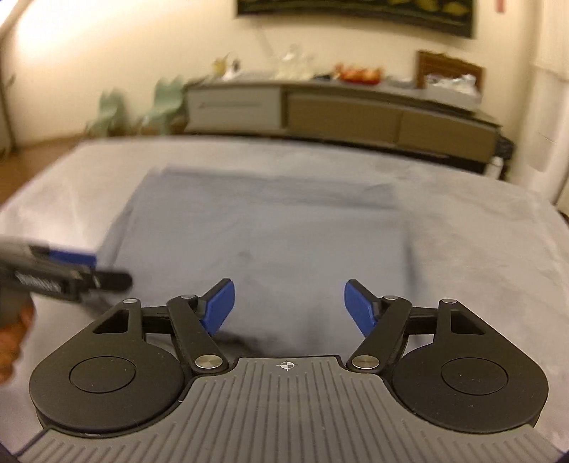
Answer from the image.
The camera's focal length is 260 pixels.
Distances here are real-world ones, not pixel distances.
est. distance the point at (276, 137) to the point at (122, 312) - 56.9 in
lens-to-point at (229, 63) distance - 58.3 in
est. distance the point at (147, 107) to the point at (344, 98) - 65.1 in
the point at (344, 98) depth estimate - 45.4 in
